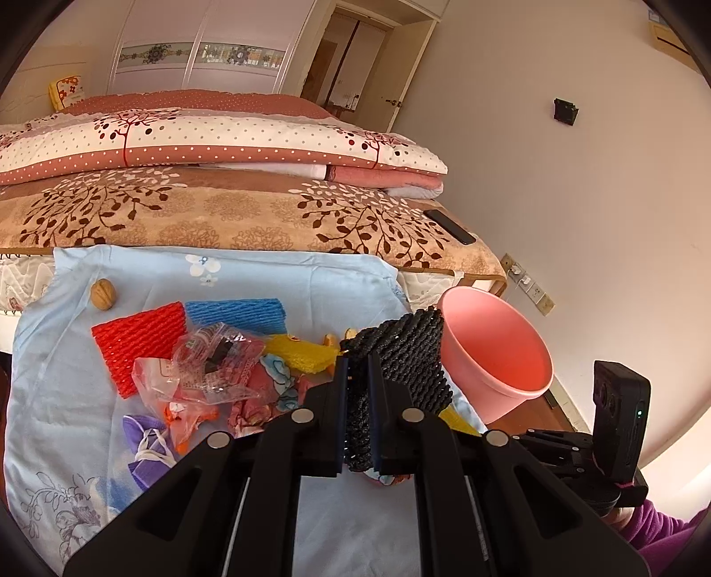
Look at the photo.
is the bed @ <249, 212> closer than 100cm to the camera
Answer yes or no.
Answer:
Yes
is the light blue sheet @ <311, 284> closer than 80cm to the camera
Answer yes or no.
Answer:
Yes
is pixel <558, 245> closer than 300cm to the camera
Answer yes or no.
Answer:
Yes
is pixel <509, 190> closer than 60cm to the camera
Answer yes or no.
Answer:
No
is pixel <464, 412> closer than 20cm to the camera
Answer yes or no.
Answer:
No
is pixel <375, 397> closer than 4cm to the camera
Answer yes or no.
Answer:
No
